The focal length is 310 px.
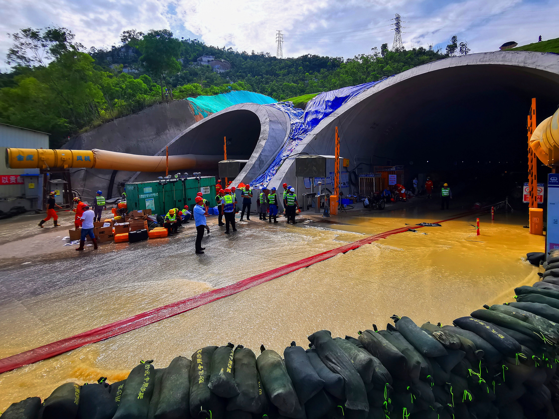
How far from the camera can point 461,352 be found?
10.6 feet

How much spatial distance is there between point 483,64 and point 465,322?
573 inches

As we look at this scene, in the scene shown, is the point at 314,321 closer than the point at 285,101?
Yes

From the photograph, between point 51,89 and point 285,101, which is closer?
point 51,89

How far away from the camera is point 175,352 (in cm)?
431

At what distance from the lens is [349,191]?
20.8m

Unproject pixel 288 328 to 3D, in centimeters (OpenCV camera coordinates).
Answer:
(14, 184, 485)

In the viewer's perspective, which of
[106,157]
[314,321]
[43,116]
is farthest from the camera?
[43,116]

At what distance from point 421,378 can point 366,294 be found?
9.74 ft

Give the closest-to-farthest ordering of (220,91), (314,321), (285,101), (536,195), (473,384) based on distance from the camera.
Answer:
(473,384) → (314,321) → (536,195) → (285,101) → (220,91)

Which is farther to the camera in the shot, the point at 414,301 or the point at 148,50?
the point at 148,50

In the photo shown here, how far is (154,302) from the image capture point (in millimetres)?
6034

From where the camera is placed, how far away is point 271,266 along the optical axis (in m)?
8.02

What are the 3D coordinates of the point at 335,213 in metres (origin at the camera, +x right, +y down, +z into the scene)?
(3.01, 0.18, 16.76)

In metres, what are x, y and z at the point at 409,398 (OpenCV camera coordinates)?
(1.23, 1.79, 2.97)

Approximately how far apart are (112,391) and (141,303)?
134 inches

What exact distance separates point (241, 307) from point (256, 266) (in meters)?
2.46

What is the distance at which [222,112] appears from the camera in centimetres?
2474

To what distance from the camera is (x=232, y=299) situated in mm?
6046

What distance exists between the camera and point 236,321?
5.15 metres

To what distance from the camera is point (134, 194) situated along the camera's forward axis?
14439mm

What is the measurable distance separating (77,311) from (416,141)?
2834 centimetres

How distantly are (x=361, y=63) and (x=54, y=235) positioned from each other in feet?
181
